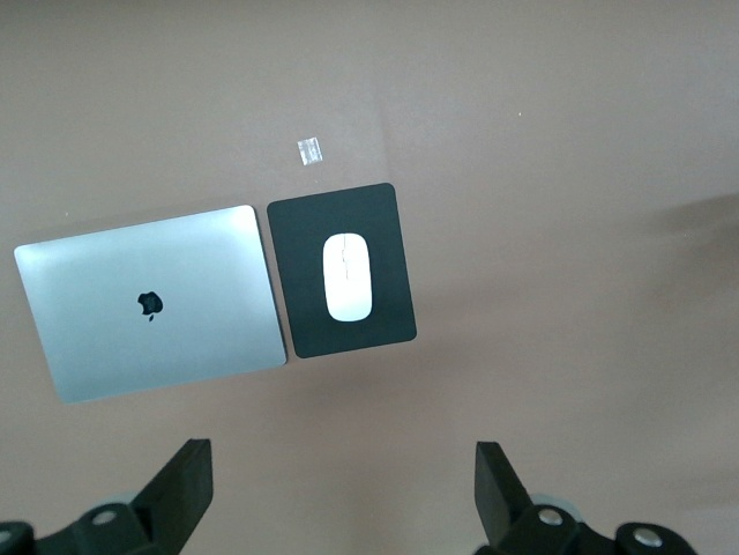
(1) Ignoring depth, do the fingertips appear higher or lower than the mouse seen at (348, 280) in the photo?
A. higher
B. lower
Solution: B
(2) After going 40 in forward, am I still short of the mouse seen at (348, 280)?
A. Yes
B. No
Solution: B
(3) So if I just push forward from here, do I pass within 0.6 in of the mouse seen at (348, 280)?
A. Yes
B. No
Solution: B
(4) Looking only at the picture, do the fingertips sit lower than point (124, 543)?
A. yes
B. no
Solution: B
